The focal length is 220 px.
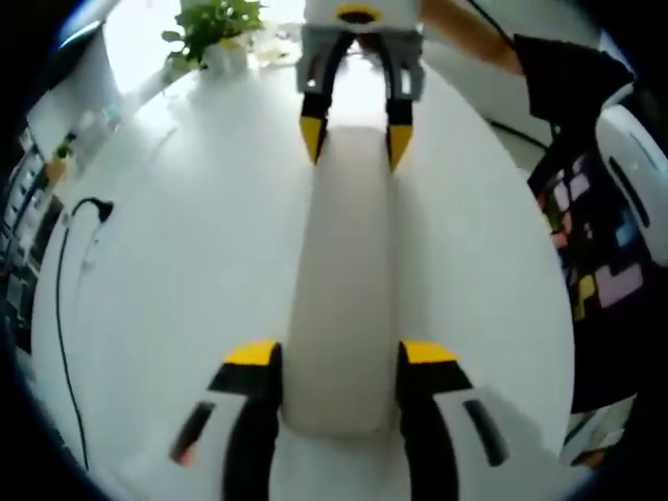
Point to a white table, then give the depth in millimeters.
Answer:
[177,271], 143 millimeters

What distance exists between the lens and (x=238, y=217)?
16.8 cm

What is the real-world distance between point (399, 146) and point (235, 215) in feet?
0.493

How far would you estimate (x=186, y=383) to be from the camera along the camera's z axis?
4.00 inches

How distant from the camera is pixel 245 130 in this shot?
239 mm

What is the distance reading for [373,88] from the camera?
12.28 inches

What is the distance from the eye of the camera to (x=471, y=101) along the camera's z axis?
1.596 metres

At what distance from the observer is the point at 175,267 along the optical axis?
0.476 ft

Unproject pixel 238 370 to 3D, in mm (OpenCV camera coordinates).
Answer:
(-44, 52, 76)

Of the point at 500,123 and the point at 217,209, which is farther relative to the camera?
the point at 500,123

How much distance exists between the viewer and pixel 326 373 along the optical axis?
3.32 inches

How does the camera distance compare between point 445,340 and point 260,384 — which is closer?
point 260,384

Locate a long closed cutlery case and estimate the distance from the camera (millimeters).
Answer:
[342, 293], 102 millimeters

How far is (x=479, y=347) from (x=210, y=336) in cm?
18.3

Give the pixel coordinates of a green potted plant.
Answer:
(215,27)

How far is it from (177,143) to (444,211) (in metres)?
0.380

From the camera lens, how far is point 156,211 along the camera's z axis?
0.580 ft

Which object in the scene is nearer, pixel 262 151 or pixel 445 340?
pixel 445 340

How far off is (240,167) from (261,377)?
199 mm

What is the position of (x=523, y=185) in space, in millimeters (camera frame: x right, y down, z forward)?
(232, -79, 197)
